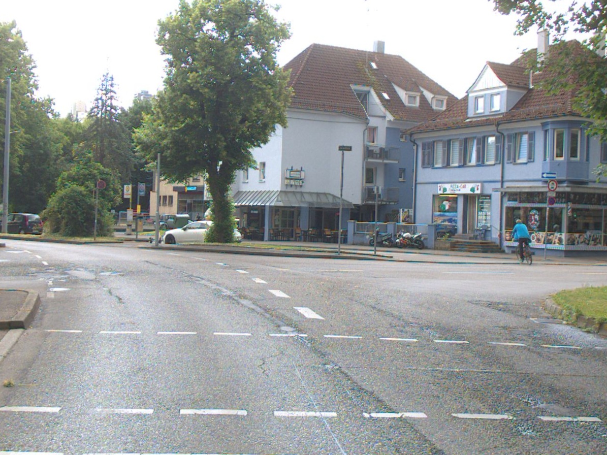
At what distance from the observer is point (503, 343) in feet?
34.6

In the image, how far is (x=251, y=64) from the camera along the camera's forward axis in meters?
33.9

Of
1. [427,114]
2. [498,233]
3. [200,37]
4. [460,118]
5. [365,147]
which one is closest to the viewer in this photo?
[200,37]

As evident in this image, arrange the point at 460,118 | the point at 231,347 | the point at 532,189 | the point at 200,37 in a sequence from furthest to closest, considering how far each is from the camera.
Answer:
1. the point at 460,118
2. the point at 532,189
3. the point at 200,37
4. the point at 231,347

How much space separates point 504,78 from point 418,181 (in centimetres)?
923

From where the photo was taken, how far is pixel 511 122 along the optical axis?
46.8 meters

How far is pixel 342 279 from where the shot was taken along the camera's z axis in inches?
799

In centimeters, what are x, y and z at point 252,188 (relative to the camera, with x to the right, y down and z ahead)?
(-375, -273, 6032)

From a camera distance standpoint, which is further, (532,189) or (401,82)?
(401,82)

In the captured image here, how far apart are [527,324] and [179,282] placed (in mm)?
7954

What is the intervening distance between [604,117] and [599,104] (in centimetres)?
41

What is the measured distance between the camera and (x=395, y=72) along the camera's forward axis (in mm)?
65618

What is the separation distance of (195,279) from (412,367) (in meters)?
10.9

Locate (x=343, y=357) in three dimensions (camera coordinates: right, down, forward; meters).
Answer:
(0.43, 1.34, 8.91)

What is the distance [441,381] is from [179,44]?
29.5m

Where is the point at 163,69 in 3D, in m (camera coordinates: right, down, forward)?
(-6.51, -6.97, 37.74)

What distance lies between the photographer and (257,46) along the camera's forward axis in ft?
116

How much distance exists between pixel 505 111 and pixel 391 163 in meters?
13.7

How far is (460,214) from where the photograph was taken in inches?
2020

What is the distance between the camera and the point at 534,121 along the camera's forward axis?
150 ft

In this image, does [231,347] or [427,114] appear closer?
[231,347]

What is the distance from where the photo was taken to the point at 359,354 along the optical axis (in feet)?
29.9

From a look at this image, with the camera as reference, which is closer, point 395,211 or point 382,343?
point 382,343
